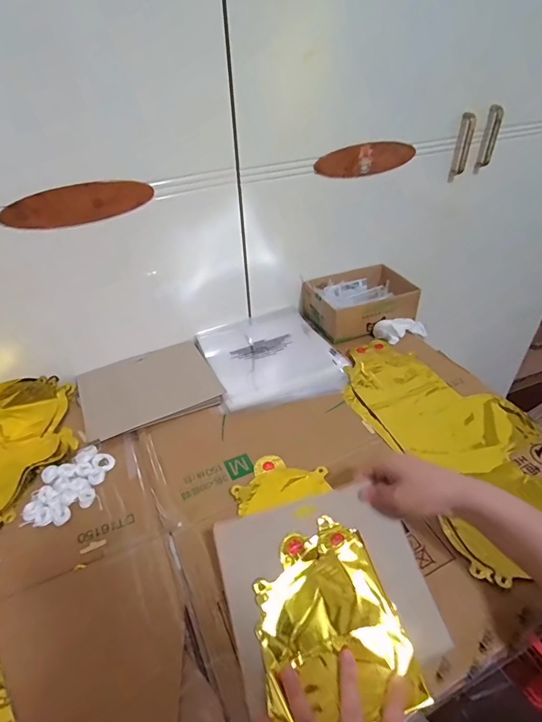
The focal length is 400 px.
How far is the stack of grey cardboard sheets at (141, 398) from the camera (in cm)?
64.6
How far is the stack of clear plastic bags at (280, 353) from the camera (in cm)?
70.2
